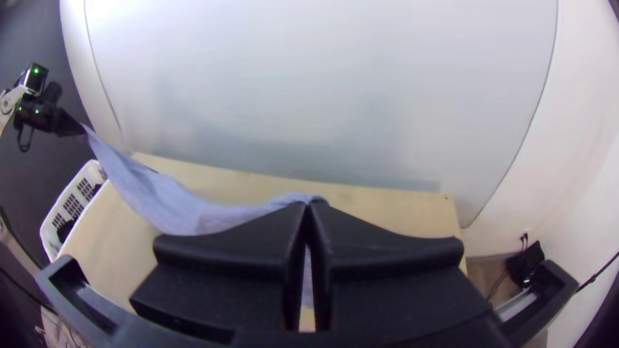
Depth estimate for the spot at pixel 351,13, please. [centimeters] Digits only.
=> 43.0
Which is more close to camera, the spot at pixel 250,76 or the spot at pixel 358,170?
=> spot at pixel 250,76
Looking at this photo, is the spot at pixel 144,140 or the spot at pixel 468,20 farther from where the picture was taken?
=> spot at pixel 144,140
Find the distance between the spot at pixel 371,40 and the camera. [centimeters] Digits only.
=> 45.9
What is the distance between the camera and the spot at pixel 443,207 (centimeters)? Digits only.
=> 50.3
What distance separates the spot at pixel 468,20 from the spot at pixel 144,140 (centimeters)? Digits only.
=> 137.7
